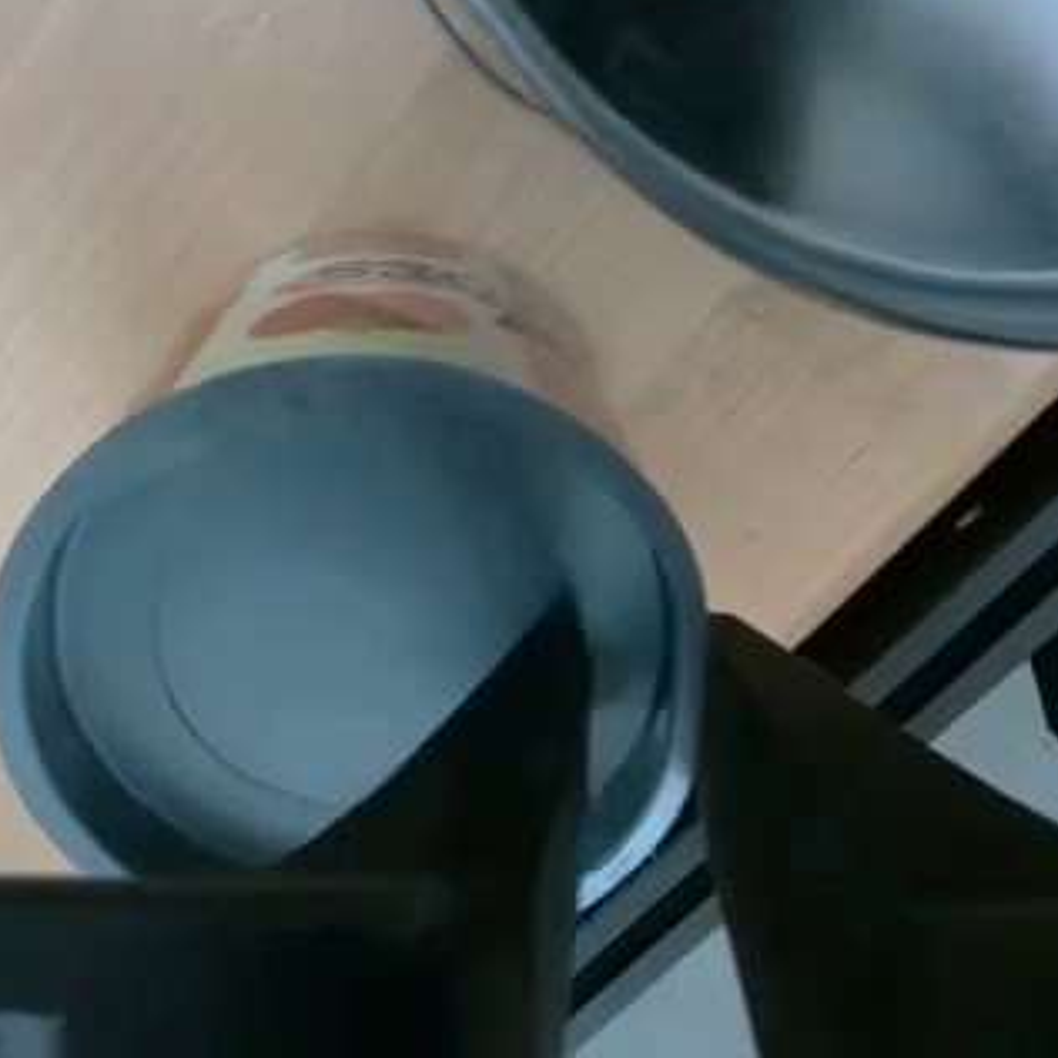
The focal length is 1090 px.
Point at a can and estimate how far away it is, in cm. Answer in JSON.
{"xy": [296, 554], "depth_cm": 9.6}
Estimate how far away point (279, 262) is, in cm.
12.8
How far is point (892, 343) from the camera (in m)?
0.14
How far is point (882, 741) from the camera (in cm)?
7.6
